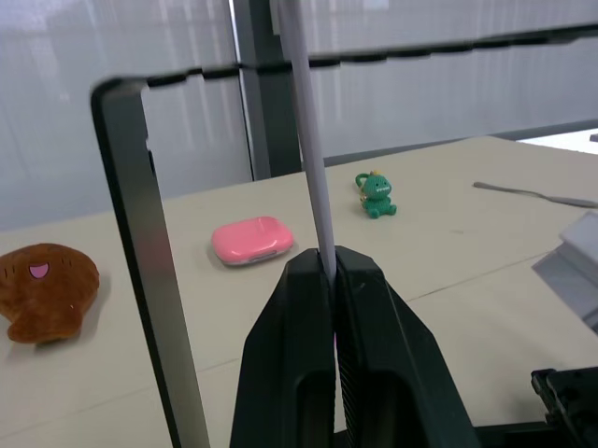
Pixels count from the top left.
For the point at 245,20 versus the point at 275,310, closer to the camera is the point at 275,310.
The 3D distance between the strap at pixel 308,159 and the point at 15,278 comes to 32 centimeters.
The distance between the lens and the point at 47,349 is 27 centimeters.
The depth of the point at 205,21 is 74 centimeters.
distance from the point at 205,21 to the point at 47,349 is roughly 69 centimeters
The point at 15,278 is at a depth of 29 centimeters.
